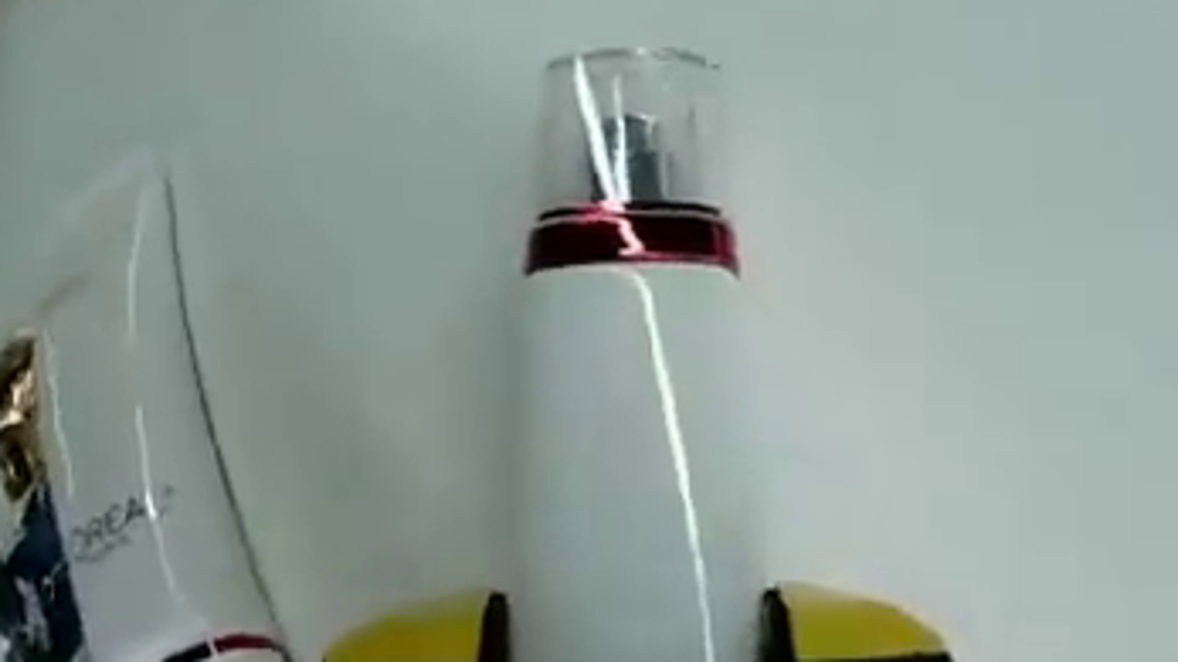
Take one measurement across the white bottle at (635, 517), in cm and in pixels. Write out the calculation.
Physical size ≈ 3.6 cm
Edges: (514, 517), (755, 517)
Apparent size = 755 − 514 = 241 px
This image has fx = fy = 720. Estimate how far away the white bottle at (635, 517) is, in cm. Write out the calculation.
Depth = focal length × physical size ÷ apparent size = 720 × 3.6 ÷ 241 = 10.8 cm
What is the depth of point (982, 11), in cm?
18.4
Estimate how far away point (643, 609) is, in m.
0.089
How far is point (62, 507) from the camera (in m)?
0.114
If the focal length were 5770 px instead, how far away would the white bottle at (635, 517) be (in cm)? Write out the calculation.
Depth = focal length × physical size ÷ apparent size = 5770 × 3.6 ÷ 241 = 86.2 cm
